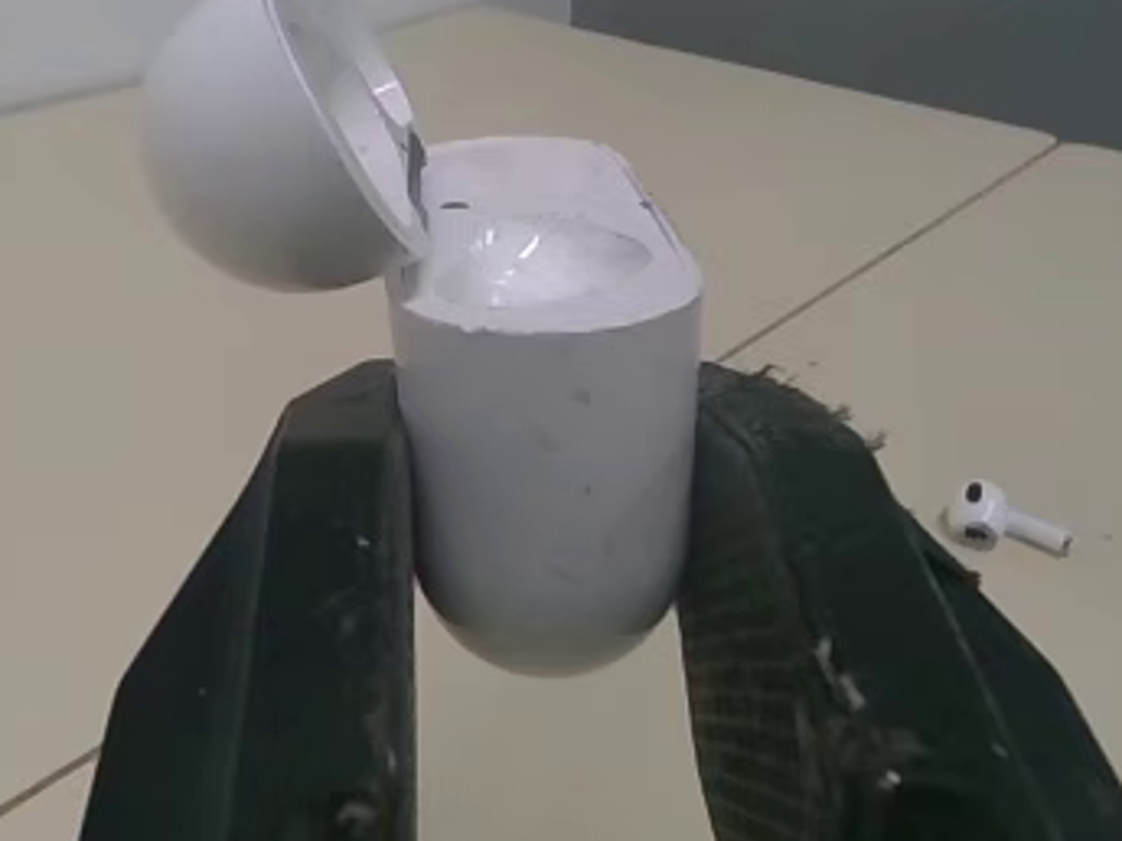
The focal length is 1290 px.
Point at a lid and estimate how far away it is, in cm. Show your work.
Pixel: (269, 128)
Endpoints: (197, 3), (365, 283)
Apparent size = √((365 − 197)² + (283 − 3)²) = 327 px
Physical size ≈ 2.0 cm
Depth = focal length × physical size / apparent size = 1290 × 2.0 / 327 = 7.9 cm
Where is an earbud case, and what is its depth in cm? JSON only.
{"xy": [539, 425], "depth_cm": 7.7}
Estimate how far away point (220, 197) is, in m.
0.08
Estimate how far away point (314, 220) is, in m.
0.08
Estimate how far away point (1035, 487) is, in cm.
35.1
